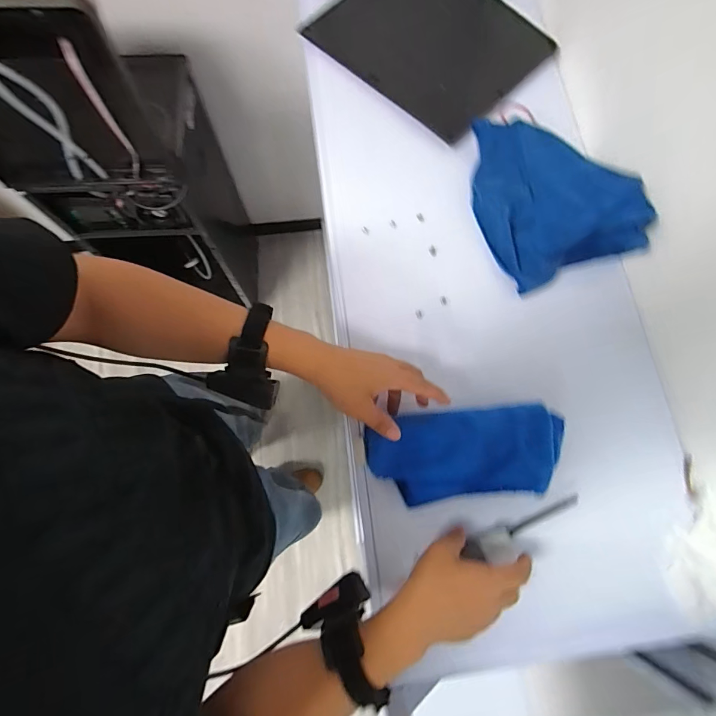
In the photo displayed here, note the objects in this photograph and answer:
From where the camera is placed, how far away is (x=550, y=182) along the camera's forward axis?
511 mm

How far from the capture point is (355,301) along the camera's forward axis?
53.6 centimetres

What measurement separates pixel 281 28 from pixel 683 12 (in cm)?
81.8

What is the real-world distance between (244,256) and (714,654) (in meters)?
1.61

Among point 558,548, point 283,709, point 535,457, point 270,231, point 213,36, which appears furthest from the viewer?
point 270,231

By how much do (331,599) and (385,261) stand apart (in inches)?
16.02

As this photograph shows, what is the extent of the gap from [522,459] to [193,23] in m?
1.08

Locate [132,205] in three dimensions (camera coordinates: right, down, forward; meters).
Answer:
(-0.504, -0.340, 0.879)

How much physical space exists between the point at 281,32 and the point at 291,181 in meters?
0.47

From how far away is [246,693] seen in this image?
0.34 m

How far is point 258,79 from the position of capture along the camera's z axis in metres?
1.01

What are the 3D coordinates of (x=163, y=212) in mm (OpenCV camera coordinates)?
(-450, -335, 909)

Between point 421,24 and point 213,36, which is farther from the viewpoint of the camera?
point 213,36

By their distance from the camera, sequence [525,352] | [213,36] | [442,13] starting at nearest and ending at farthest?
[525,352]
[442,13]
[213,36]

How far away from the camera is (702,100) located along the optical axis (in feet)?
2.84

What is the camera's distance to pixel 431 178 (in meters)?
0.55

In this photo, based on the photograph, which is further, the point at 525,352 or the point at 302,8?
the point at 302,8

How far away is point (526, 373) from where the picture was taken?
20.13 inches

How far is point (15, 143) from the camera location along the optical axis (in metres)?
0.67

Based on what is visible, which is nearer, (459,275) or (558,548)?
(558,548)

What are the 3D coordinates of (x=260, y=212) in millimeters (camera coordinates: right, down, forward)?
(-358, -533, 1439)

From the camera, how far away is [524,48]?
2.142ft

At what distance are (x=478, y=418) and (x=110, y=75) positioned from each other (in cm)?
76.2
